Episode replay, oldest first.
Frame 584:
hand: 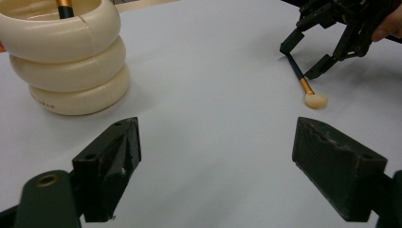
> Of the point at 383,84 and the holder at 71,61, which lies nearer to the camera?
the holder at 71,61
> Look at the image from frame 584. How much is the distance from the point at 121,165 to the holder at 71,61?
14.1 cm
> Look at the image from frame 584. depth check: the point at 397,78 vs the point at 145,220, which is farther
the point at 397,78
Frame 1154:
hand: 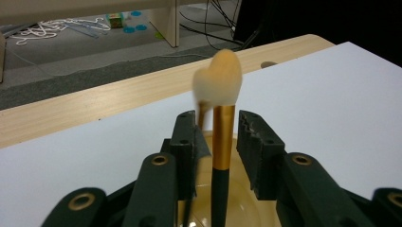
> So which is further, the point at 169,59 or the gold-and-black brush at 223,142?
the point at 169,59
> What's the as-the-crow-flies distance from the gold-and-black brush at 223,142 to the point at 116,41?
183.9 cm
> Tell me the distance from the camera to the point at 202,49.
170.5 cm
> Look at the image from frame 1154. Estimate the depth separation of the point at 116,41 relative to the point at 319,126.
139.4 cm
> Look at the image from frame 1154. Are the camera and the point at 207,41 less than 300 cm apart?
yes
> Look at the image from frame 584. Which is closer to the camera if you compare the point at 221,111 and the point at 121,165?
the point at 121,165
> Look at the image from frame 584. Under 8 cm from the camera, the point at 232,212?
no
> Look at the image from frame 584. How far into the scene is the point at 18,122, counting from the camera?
20.3 cm
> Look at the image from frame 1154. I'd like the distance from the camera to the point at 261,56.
47.1 cm
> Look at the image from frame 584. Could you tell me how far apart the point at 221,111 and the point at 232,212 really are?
11.5 cm
